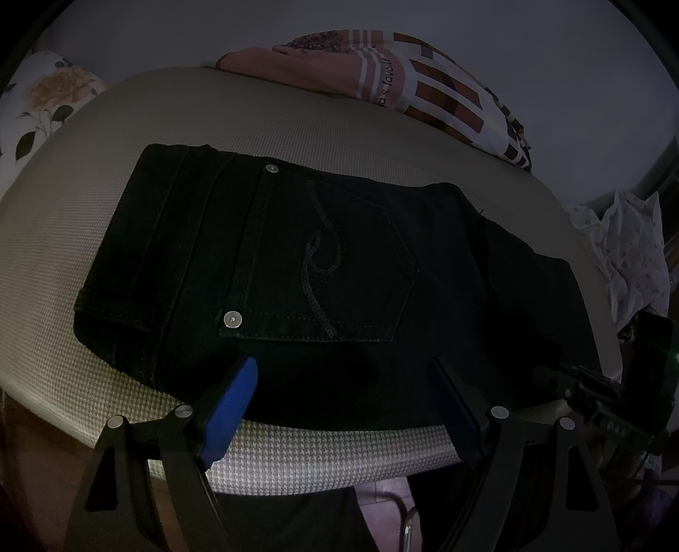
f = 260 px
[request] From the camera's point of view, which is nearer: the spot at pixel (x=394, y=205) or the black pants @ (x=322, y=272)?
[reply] Closer: the black pants @ (x=322, y=272)
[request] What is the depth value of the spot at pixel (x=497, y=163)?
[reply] Roughly 45.4 centimeters.
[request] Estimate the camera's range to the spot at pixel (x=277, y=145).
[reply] It's about 24.3 centimeters away.
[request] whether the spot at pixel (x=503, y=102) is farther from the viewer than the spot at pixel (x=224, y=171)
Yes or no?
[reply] yes
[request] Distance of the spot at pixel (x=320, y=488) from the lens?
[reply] Depth: 11.5 centimeters.
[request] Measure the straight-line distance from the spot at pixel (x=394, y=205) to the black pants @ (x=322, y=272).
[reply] ~9.7 centimeters
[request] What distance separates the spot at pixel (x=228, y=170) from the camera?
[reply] The spot at pixel (x=228, y=170) sits about 15.3 centimeters away.
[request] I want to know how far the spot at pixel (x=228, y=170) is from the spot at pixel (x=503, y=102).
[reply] It's about 74.1 centimeters.
